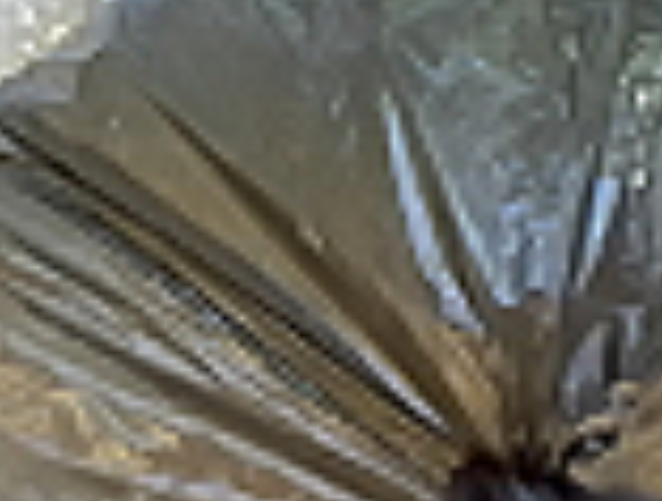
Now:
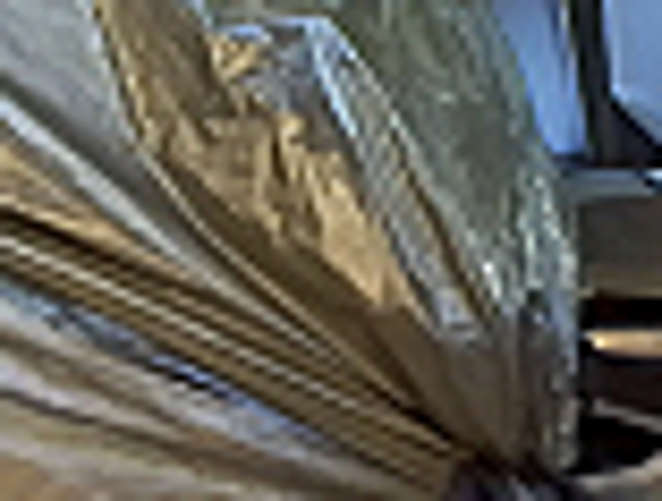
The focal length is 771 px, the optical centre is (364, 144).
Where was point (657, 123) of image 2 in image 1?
out of view
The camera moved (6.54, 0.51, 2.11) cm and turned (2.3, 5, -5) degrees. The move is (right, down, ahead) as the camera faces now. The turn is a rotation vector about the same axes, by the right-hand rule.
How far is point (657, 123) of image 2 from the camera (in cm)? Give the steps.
Match in image 1: out of view, so can't triangulate
Depth ≈ 51.1 cm
